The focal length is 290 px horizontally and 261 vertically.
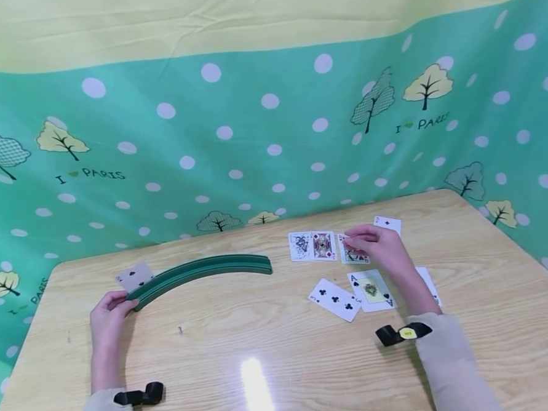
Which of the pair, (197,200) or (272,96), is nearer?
(272,96)

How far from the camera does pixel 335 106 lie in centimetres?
46.0

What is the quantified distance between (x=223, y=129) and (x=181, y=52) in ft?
0.439

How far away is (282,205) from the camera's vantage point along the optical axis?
2.134ft

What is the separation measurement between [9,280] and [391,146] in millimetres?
814

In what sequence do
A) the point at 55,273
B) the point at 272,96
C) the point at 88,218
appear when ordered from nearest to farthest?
the point at 272,96, the point at 88,218, the point at 55,273

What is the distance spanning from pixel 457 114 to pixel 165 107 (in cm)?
56.4

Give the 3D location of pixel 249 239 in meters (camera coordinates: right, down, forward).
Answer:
(-0.059, 0.088, 0.674)

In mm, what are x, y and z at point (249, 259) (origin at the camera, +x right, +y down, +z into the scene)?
(-49, 120, 575)

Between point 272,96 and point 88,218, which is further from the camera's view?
point 88,218

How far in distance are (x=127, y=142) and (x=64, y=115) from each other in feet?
0.294

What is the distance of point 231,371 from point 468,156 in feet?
2.268

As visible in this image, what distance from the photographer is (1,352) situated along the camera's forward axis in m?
0.560

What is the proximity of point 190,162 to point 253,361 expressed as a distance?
1.261 ft

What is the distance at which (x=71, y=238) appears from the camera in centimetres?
59.1

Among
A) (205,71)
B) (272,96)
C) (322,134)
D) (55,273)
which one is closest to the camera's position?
(205,71)

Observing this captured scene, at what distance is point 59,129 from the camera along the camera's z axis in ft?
1.298

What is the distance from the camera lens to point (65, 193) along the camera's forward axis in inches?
18.80

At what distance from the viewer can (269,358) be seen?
18.72 inches

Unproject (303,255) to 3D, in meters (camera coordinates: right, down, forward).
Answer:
(0.061, 0.121, 0.628)

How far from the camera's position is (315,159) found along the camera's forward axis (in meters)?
0.543

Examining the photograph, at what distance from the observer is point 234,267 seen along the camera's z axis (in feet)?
1.887

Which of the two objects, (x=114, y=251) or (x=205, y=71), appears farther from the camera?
(x=114, y=251)
